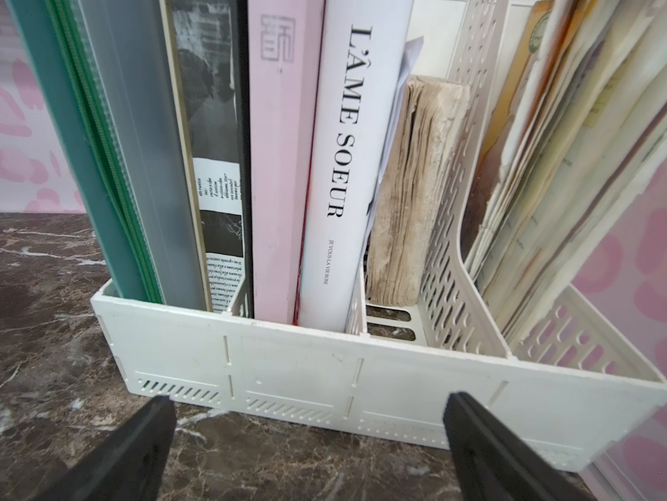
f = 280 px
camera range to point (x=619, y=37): 154 mm
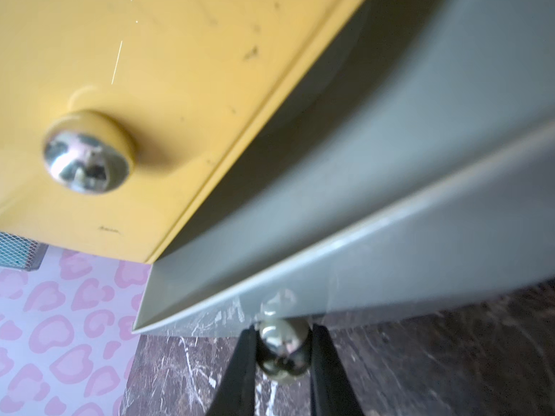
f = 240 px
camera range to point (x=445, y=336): 101 mm
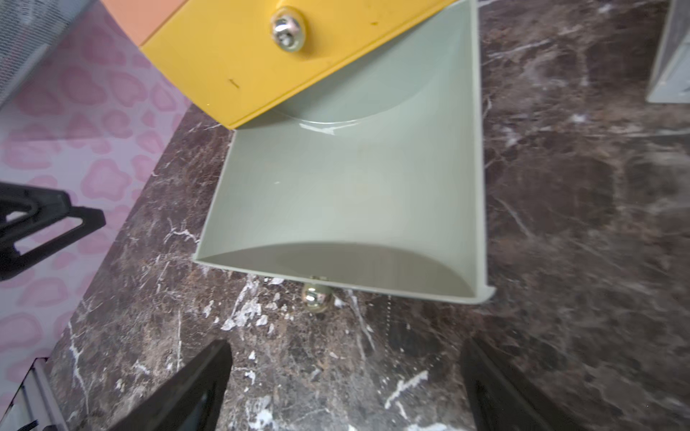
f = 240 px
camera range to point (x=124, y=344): 353 mm
